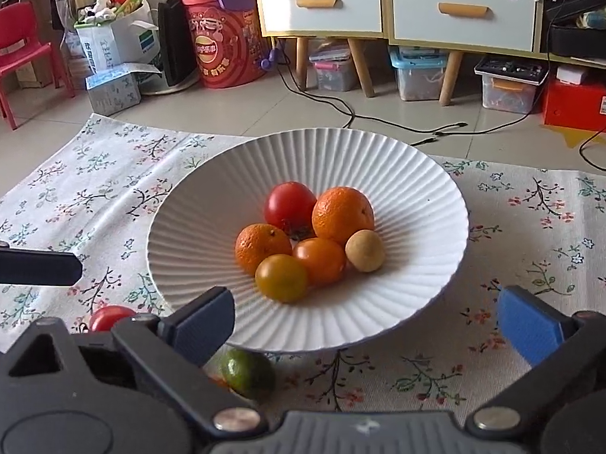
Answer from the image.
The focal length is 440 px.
**Imagine sliding the small tan round fruit at pixel (364, 247) to where the white ribbed bowl at pixel (420, 210) is: how far left/right, up/down and forward/back does it go, by the camera's axes?
(1) right by 38 mm / down by 20 mm / forward by 37 mm (2) left by 38 mm / down by 20 mm / forward by 37 mm (3) right by 38 mm / up by 20 mm / forward by 37 mm (4) left by 38 mm / up by 20 mm / forward by 37 mm**
3

**Would you say the small tan round fruit at pixel (364, 247) is narrower than 10 mm?
(1) No (2) Yes**
1

